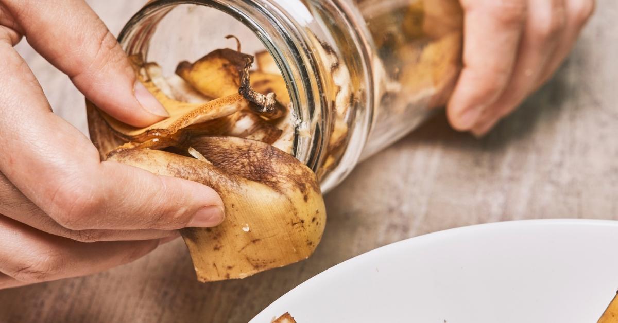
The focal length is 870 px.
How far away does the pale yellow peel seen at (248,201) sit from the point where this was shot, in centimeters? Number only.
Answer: 27.9
